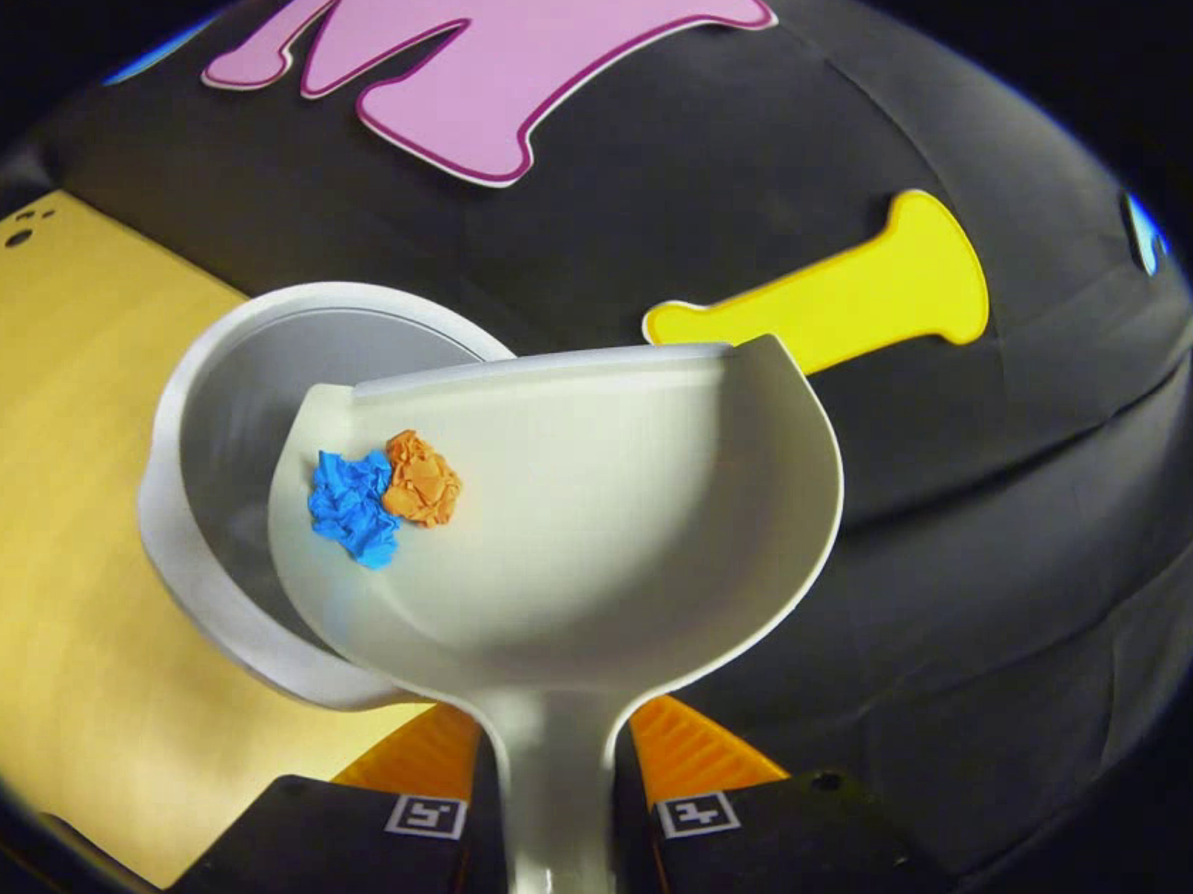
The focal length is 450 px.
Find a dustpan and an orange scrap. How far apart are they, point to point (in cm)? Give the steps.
Dustpan: pixel (608, 531), depth ≈ 16.9 cm
Orange scrap: pixel (422, 480), depth ≈ 17.6 cm
Offset in the image plane ≈ 7.6 cm
Depth offset = 17.6 - 16.9 = 0.7 cm
Distance = √(offset in the image plane² + depth offset²) = √(7.6² + 0.7²) = 7.6 cm
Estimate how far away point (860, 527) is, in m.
0.506
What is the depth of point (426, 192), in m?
0.272
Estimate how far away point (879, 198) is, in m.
0.197
